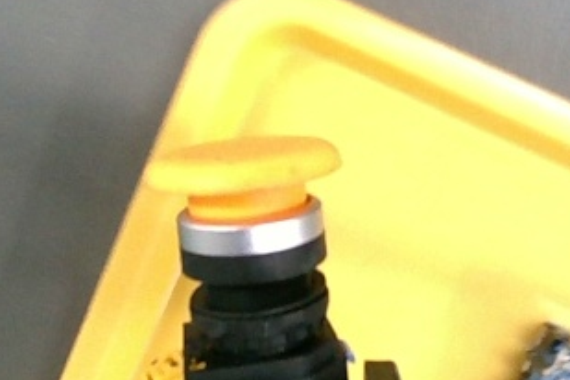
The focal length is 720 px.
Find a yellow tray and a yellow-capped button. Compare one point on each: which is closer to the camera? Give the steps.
Yellow tray: at (493, 211), depth: about 30.4 cm
Yellow-capped button: at (248, 178), depth: about 13.1 cm
Depths: 13.1 < 30.4
Closer: yellow-capped button
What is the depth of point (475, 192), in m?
0.303
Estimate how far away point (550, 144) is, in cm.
28.7
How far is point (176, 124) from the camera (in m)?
0.276
